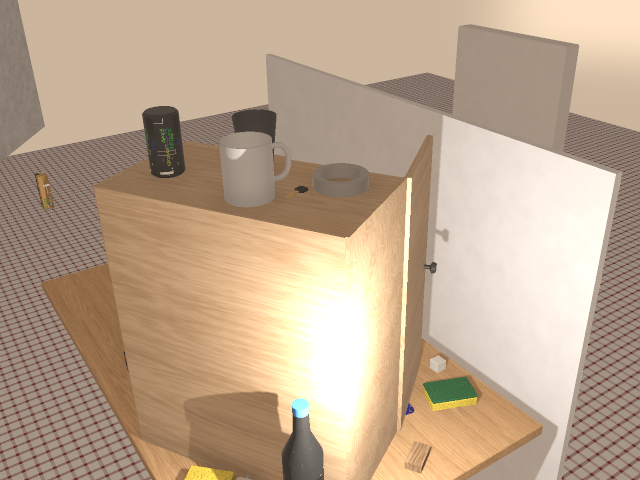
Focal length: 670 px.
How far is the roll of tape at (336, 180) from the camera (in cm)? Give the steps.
Physical size ≈ 9.6 cm
Edge pixels: (313, 180), (368, 180)
Apparent size = 368 - 313 = 55 px
Depth = focal length × physical size / apparent size = 670 × 9.6 / 55 = 116.9 cm
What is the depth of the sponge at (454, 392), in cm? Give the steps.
Physical size ≈ 11.8 cm
Edge pixels: (425, 397), (473, 389)
Apparent size = √((473 - 425)² + (397 - 389)²) = 49 px
Depth = focal length × physical size / apparent size = 670 × 11.8 / 49 = 161.3 cm
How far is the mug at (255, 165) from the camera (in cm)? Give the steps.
Physical size ≈ 13.4 cm
Edge pixels: (255, 132), (255, 206)
Apparent size = 206 - 132 = 74 px
Depth = focal length × physical size / apparent size = 670 × 13.4 / 74 = 121.3 cm
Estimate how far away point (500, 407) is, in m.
1.590
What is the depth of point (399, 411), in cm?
150.0
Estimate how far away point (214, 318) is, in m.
1.240
